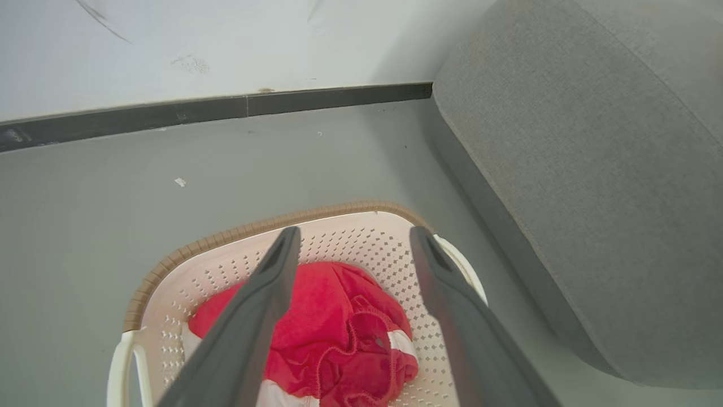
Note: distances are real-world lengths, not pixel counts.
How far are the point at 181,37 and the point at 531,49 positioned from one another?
0.445 metres

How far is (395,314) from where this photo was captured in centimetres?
35.3

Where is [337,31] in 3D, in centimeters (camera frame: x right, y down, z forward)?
(-3.6, -26.0, 43.4)

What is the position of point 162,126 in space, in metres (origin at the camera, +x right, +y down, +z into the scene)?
(-0.325, -0.113, 0.446)

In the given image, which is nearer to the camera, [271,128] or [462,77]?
[462,77]

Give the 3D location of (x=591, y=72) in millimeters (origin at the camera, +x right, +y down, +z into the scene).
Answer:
(256, -136, 295)

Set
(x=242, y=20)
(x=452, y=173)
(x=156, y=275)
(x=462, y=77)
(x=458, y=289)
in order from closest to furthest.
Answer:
1. (x=458, y=289)
2. (x=156, y=275)
3. (x=242, y=20)
4. (x=462, y=77)
5. (x=452, y=173)

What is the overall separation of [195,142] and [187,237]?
0.546 ft

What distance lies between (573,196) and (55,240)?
646 mm

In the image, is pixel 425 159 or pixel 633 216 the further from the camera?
pixel 425 159

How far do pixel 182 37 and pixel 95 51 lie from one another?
0.101 meters

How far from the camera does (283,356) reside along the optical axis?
308 mm

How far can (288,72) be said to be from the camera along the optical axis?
18.41 inches

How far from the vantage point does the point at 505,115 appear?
0.382 meters

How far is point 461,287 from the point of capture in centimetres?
7.2

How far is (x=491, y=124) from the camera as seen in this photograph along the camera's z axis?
40.3cm

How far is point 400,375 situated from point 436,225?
265 mm

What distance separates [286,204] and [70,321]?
11.41 inches

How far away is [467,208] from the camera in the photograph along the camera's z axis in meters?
0.554

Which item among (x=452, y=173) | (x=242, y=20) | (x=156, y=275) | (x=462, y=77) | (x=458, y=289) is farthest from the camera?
(x=452, y=173)

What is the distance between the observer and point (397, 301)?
36.8 centimetres

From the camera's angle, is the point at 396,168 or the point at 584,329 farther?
the point at 396,168

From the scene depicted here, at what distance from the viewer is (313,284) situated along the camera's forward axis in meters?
0.323
